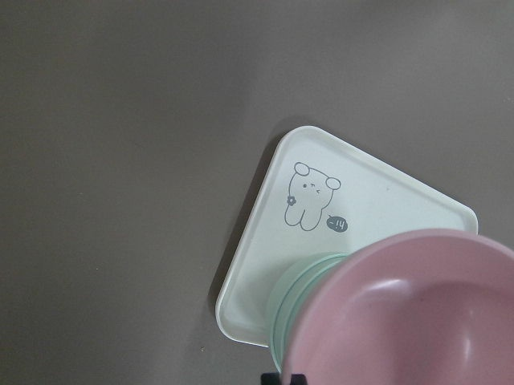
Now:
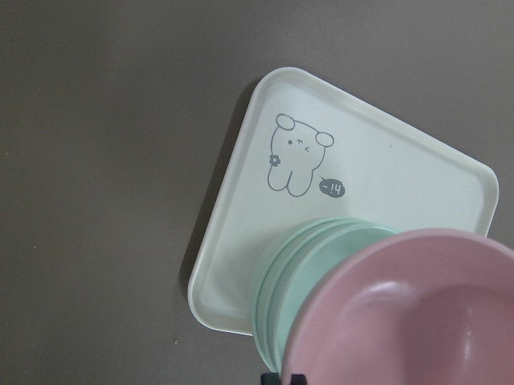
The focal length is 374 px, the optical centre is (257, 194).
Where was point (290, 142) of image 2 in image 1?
[305, 185]
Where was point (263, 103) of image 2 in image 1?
[284, 153]
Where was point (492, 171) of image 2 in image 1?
[473, 211]
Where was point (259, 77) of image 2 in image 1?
[283, 133]
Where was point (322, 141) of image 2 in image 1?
[331, 185]
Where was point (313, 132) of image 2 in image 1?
[324, 177]
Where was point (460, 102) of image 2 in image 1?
[448, 152]
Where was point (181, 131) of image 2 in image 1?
[218, 177]
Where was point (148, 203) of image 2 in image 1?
[188, 235]
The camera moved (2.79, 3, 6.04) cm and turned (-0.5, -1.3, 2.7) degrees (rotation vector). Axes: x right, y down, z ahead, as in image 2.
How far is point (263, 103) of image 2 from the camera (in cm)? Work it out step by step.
Same point in image 1: (284, 153)
Lens distortion: small
With the camera's turn undone = (284, 153) rotated by (0.5, 1.3, -2.7) degrees = (291, 148)
Disparity in y = 148 - 103 = 45 px
Pixels from centre = 148 - 194 = -46 px
Depth = (focal length · move down - pixels from centre · move ahead) / disparity = (374 · 3 - (-46) · 6.04) / 45 = (1122 - (-277.84)) / 45 = 1399.84 / 45 = 31.1 cm
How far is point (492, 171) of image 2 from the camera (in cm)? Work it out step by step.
Same point in image 1: (473, 211)
Lens distortion: small
With the camera's turn undone = (473, 211) rotated by (0.5, 1.3, -2.7) degrees = (485, 197)
Disparity in y = 197 - 171 = 26 px
Pixels from centre = 197 - 194 = 3 px
Depth = (focal length · move down - pixels from centre · move ahead) / disparity = (374 · 3 - 3 · 6.04) / 26 = (1122 - 18.12) / 26 = 1103.88 / 26 = 42.5 cm
